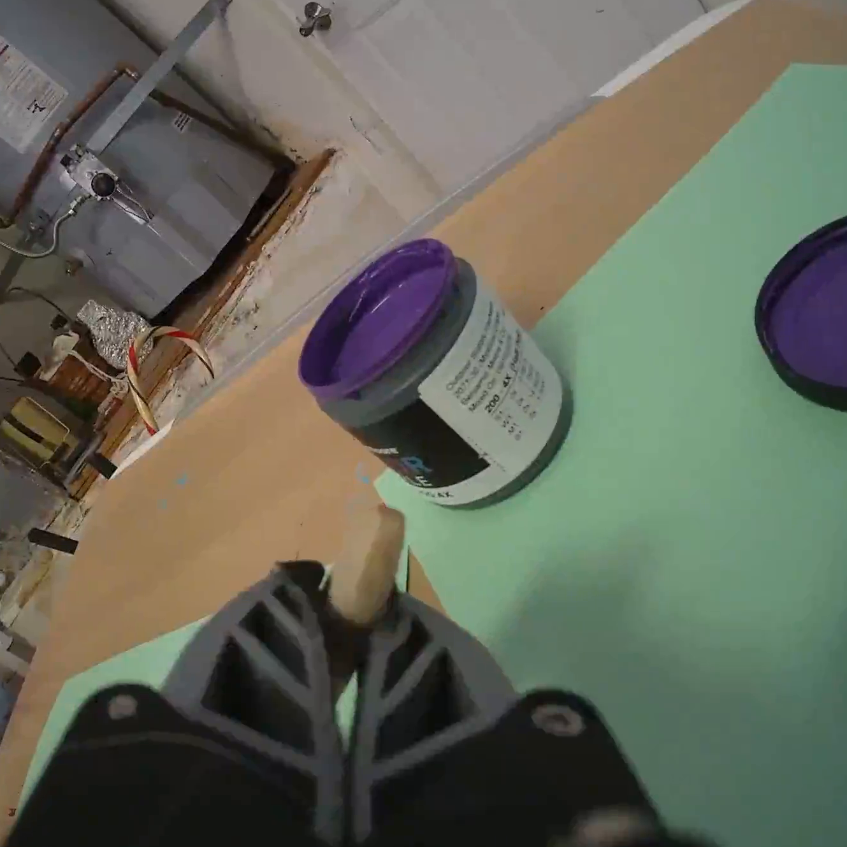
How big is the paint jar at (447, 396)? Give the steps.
True size ≈ 10.2 cm
Edge pixels: (349, 282), (523, 484)
Size in the image = sqrt((523 - 349)^2 + (484 - 282)^2) = 267 px
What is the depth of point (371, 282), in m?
0.242
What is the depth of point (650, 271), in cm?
24.2
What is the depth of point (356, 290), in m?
0.245
